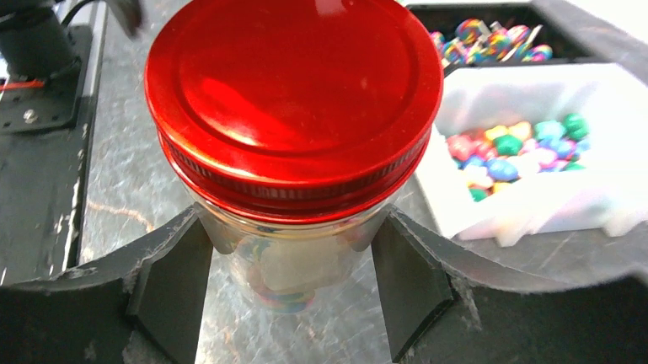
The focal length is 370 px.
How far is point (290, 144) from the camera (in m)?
0.063
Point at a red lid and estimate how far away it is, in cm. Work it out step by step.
Position in the image: (295, 71)
Edge pixels: (147, 98), (440, 98)
Span in the image = 440 - 147 = 293 px
Real span: about 5.6 cm
Distance = focal length * real span / span in the image = 370 * 5.6 / 293 = 7.1 cm
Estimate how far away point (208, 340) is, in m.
0.221
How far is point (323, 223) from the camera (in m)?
0.070
